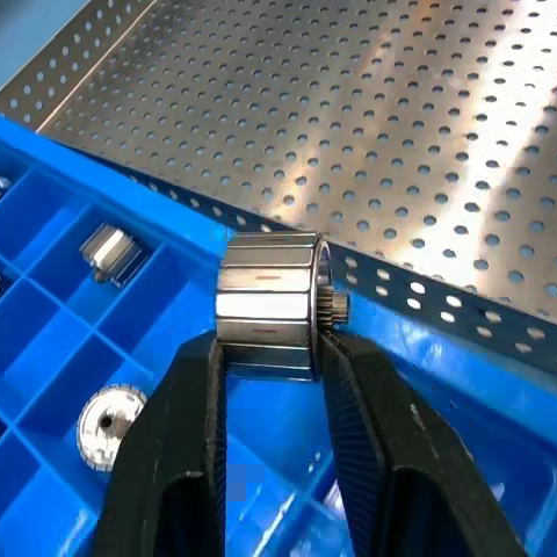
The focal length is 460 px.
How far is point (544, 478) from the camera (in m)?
0.125
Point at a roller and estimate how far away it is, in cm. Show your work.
Location: (267, 304)
Endpoints: (282, 232), (282, 377)
Size in the image = 377 − 232 = 145 px
True size ≈ 3.2 cm
Depth = focal length × true size ÷ size in the image = 460 × 3.2 ÷ 145 = 10.2 cm
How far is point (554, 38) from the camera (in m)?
0.294
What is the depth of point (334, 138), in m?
0.304
